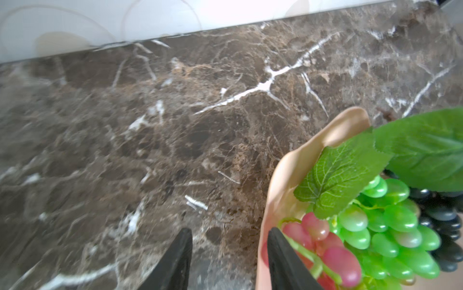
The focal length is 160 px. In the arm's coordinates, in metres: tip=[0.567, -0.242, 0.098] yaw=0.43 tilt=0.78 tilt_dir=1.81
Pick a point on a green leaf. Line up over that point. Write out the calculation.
Green leaf: pixel (348, 165)
Going straight down, the gripper lands at: (213, 221)
Gap right in the picture ≈ 0.091 m
Gap up in the picture ≈ 0.043 m
Picture right, in the arm's axes = (cos(yaw), sin(yaw)) = (cos(0.43), sin(0.43)) = (0.909, 0.417)
Picture up, in the arm's axes = (-sin(yaw), cos(yaw)) = (-0.417, 0.909)
Move = gap right · picture right + gap up · picture up = 0.091 · (0.909, 0.417) + 0.043 · (-0.417, 0.909) = (0.065, 0.077) m
New position = tip + move = (0.567, -0.242) + (0.065, 0.077) = (0.632, -0.165) m
Length of the move = √(0.065² + 0.077²) = 0.101 m
Lined up before the move (within 0.02 m)? 0.101 ≥ 0.02, so no
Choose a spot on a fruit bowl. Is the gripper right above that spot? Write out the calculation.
Fruit bowl: pixel (351, 122)
Going straight down, the gripper lands at: (213, 221)
Gap right in the picture ≈ 0.120 m
Gap up in the picture ≈ 0.085 m
Picture right, in the arm's axes = (cos(yaw), sin(yaw)) = (cos(0.43), sin(0.43)) = (0.909, 0.417)
Picture up, in the arm's axes = (-sin(yaw), cos(yaw)) = (-0.417, 0.909)
Move = gap right · picture right + gap up · picture up = 0.120 · (0.909, 0.417) + 0.085 · (-0.417, 0.909) = (0.074, 0.127) m
New position = tip + move = (0.567, -0.242) + (0.074, 0.127) = (0.641, -0.115) m
Length of the move = √(0.074² + 0.127²) = 0.147 m
Lined up (within 0.02 m)? 0.147 ≥ 0.02, so no
